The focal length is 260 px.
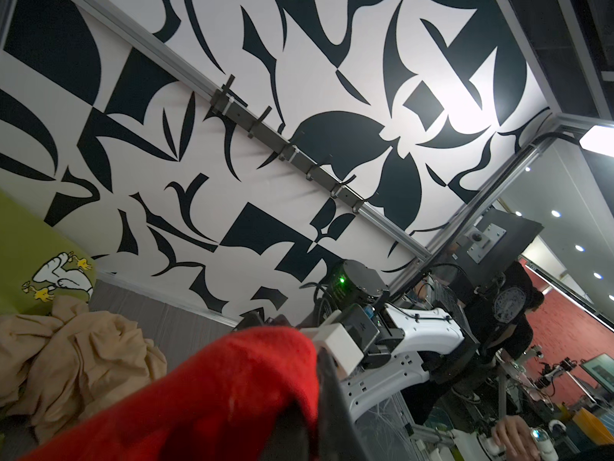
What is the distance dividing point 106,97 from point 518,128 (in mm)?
939

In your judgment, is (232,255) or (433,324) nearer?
(433,324)

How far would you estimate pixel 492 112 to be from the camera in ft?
2.04

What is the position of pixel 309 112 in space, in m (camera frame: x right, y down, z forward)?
(0.006, -0.236, 0.539)

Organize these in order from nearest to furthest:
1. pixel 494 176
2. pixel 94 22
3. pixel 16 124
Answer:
pixel 94 22 → pixel 16 124 → pixel 494 176

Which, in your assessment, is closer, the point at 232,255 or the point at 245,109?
the point at 245,109

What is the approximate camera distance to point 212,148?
0.54 metres

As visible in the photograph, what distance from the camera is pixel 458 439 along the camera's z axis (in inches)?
37.39

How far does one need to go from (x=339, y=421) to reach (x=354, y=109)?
0.58m

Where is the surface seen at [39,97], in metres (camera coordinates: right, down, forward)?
(-0.467, -0.218, 0.444)

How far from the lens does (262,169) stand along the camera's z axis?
1.904 feet

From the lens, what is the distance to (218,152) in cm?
54.5

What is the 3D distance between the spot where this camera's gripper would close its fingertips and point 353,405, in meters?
0.49

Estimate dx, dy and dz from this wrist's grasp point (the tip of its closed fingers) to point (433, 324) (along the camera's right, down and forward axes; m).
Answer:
(0.210, 0.097, 0.335)

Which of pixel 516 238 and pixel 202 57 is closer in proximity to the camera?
pixel 202 57

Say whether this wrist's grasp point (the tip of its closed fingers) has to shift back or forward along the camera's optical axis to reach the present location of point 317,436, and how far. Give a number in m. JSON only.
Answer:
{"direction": "back", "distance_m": 0.036}

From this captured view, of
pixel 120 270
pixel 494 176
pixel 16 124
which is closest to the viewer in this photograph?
pixel 16 124

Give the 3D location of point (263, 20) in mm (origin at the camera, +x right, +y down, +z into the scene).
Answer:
(-79, -353, 450)

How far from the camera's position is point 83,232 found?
1.882 ft

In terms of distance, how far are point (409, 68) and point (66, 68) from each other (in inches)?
25.24

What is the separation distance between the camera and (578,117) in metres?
0.61

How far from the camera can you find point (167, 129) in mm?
506

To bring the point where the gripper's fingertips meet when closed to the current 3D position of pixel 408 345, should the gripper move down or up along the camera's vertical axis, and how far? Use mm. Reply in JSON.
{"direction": "down", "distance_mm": 117}

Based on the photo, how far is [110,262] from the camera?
620 millimetres

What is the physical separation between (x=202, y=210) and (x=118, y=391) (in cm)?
34.3

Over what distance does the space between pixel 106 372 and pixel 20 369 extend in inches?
3.83

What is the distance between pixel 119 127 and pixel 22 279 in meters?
0.30
